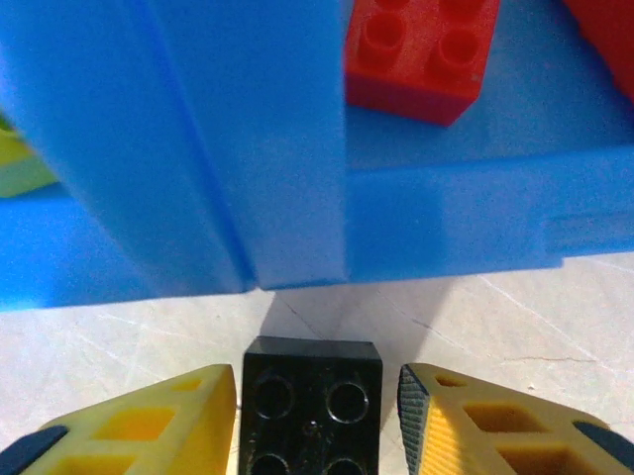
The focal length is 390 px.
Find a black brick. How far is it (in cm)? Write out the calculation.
Pixel: (312, 415)
Opposite edges: (241, 405), (380, 410)
Size in pixels = √((380 - 241)² + (410 - 405)²) = 139 px
Actual size ≈ 3.1 cm
Depth = focal length × actual size / size in pixels = 390 × 3.1 / 139 = 8.7 cm
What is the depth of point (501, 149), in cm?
10.3
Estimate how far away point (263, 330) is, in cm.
10.7
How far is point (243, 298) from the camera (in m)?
0.11
